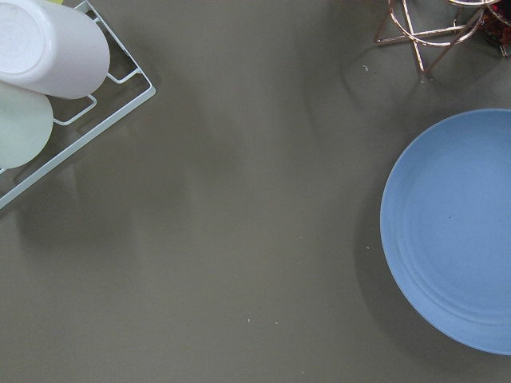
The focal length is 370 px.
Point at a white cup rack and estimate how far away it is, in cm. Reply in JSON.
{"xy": [128, 89], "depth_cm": 40.3}
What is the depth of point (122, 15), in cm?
41.6
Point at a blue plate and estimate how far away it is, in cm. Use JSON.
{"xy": [445, 211], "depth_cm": 36.7}
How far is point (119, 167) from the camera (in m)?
0.391
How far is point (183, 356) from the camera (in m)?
0.362
